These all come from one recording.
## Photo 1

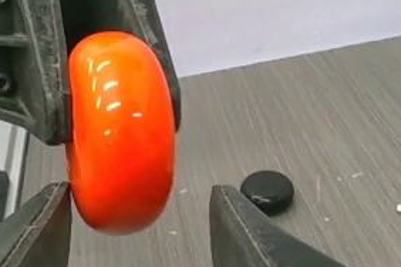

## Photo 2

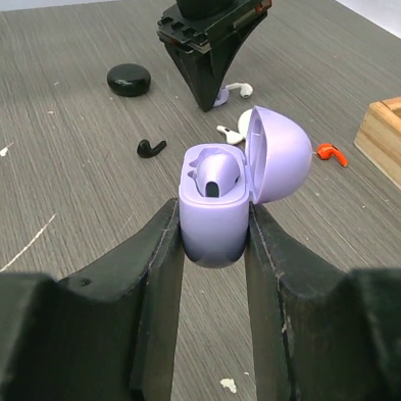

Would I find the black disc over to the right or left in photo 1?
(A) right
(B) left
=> A
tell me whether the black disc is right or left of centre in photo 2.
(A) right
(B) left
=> B
